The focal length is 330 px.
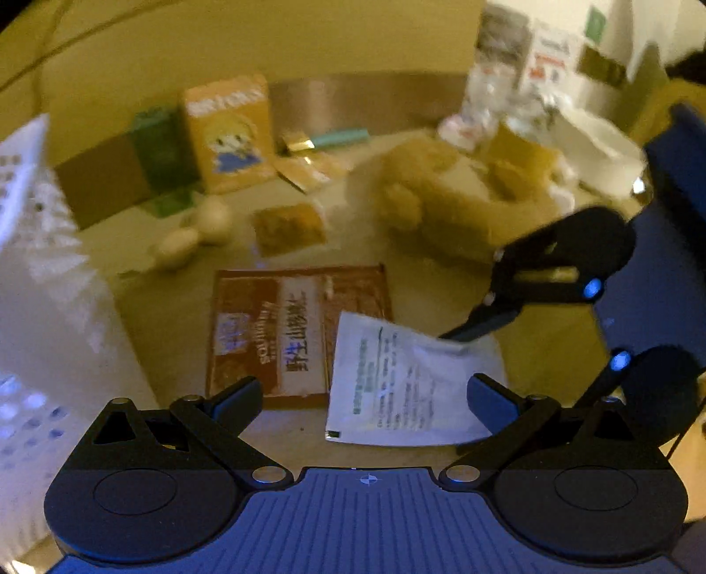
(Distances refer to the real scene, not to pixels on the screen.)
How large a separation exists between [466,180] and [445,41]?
7.78 inches

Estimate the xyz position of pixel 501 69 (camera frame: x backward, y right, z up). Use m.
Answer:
(-0.429, 0.236, 0.397)

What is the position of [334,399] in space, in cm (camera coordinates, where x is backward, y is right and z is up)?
(-18.7, -1.8, -5.9)

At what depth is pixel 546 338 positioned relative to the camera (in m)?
0.234

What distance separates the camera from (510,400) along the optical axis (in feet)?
0.343

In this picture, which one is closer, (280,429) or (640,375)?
(640,375)

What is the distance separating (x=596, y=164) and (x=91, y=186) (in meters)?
0.625

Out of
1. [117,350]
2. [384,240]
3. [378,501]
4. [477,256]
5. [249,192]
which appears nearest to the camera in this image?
[378,501]

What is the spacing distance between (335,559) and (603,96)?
43.82 inches

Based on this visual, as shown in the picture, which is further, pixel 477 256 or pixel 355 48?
pixel 355 48

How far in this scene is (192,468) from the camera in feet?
0.187

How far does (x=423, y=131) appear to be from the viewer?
0.423 m

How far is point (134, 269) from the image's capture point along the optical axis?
0.809 feet

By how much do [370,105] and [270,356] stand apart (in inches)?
12.81

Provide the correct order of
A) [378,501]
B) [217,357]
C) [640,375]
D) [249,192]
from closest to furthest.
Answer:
[378,501]
[640,375]
[217,357]
[249,192]

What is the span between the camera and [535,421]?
7.8 cm

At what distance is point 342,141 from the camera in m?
0.373

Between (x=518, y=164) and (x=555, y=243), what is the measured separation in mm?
248

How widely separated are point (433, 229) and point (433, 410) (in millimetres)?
138

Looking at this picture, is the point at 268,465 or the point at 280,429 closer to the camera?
the point at 268,465

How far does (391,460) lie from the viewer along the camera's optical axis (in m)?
0.177

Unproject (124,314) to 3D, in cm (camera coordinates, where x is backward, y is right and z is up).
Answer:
(-21.7, -19.5, -1.2)

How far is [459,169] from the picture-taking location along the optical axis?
0.366m
